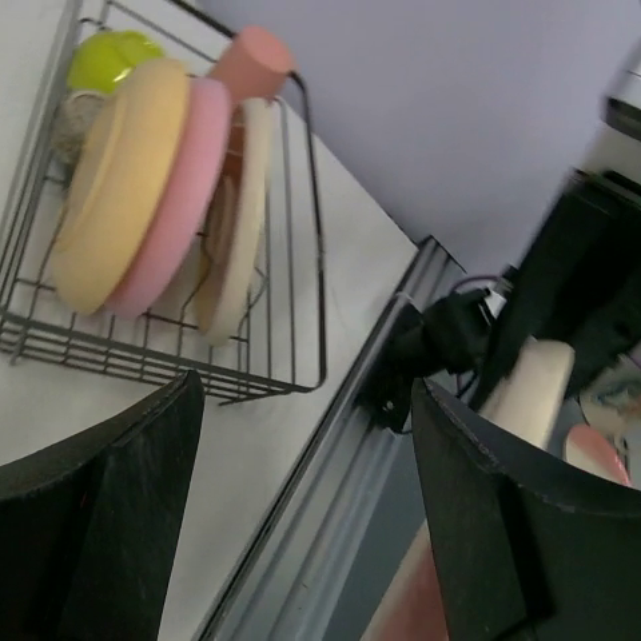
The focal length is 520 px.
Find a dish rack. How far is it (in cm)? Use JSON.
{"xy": [273, 357], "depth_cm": 55.7}
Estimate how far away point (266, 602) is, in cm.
43.7
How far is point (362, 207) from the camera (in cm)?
79.7
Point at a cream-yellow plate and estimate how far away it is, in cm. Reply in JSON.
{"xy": [134, 136], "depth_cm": 31.3}
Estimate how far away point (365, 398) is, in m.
0.61
